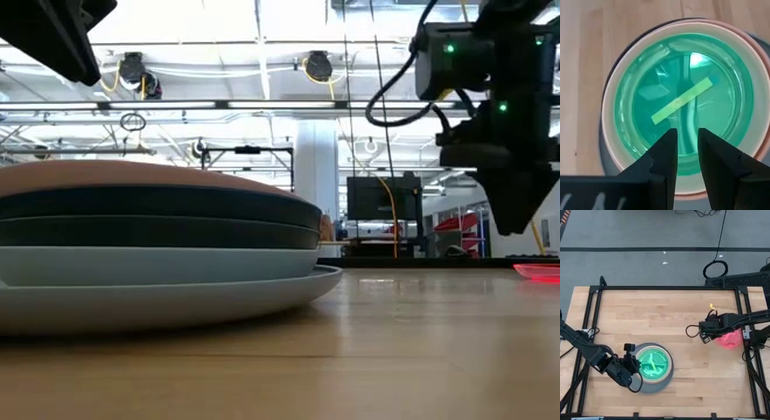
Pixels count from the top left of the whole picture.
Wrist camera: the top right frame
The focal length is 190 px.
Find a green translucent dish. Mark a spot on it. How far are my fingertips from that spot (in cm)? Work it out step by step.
Where the fingertips would meet: pixel (687, 140), depth ≈ 11.0 cm
Green translucent dish: pixel (656, 87), depth ≈ 22.7 cm
Forward = object depth − fingertip depth = 22.7 − 11.0 = 11.7 cm
Right of the fingertips ≈ -2.6 cm
Down from the fingertips ≈ -4.2 cm
Straight-line distance = √(forward² + right² + down²) = √(11.7² + (-2.6)² + (-4.2)²) = 12.7 cm
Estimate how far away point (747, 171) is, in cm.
6.1
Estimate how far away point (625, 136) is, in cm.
21.3
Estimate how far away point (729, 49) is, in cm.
19.4
